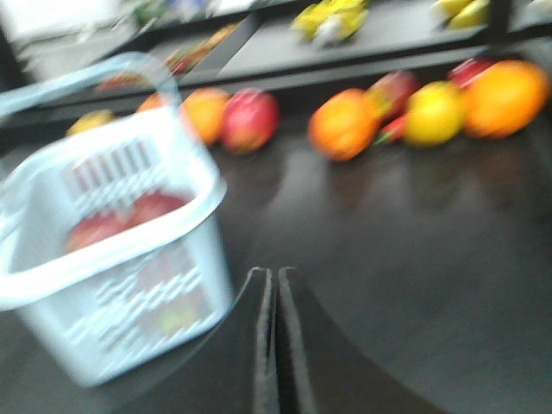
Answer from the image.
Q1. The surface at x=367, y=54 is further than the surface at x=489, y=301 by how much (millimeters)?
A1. roughly 442 mm

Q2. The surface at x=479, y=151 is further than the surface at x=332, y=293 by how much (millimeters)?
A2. roughly 148 mm

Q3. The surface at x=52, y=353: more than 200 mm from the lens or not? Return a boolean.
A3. true

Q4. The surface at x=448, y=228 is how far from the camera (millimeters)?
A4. roughly 481 mm

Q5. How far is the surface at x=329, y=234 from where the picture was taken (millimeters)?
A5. roughly 519 mm

